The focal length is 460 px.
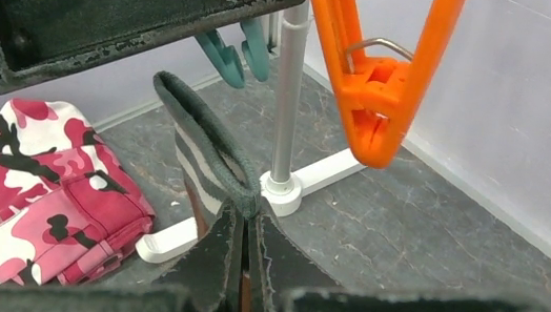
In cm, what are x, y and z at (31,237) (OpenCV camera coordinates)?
(-27.5, 9.2, 49.5)

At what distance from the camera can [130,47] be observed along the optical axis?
4.32 inches

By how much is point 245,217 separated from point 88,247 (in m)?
0.431

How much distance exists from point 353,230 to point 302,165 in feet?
0.398

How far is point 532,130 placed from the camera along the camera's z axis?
1.760ft

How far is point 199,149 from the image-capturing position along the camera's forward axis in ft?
0.506

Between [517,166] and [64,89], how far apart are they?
639 millimetres

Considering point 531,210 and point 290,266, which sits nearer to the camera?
point 290,266

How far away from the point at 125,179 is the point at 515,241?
19.35 inches

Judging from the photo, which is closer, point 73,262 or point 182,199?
point 73,262

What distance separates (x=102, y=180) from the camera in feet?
1.847

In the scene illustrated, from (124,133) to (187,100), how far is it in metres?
0.548

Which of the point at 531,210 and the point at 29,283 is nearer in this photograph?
the point at 29,283

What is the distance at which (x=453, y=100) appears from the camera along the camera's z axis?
604 millimetres

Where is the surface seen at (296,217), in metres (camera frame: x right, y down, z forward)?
(0.025, 0.078, 0.576)

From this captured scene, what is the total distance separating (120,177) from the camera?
0.578m

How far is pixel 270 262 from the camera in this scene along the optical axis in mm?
89

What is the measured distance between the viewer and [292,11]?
39.5 centimetres

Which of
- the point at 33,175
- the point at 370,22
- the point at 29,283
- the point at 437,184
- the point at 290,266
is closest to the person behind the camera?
the point at 290,266

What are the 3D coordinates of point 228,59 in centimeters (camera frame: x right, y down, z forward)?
(-1.4, -2.9, 13.7)

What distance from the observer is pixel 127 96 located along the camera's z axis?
2.479 ft

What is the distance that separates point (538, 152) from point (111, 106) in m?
0.619

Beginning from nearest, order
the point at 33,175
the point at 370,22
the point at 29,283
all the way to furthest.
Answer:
the point at 29,283 < the point at 33,175 < the point at 370,22
